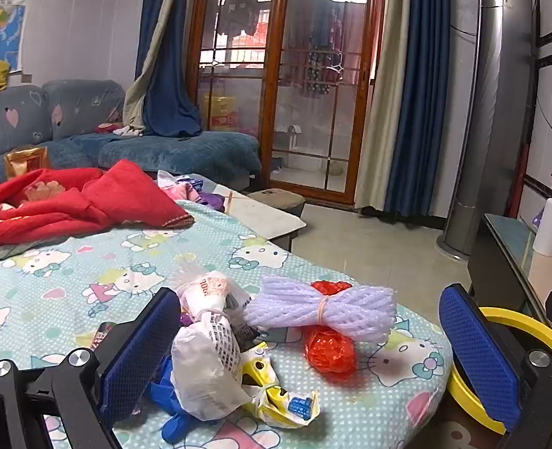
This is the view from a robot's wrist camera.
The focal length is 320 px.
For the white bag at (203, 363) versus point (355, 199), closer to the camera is the white bag at (203, 363).
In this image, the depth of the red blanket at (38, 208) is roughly 47cm.
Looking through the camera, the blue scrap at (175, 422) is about 21cm away.
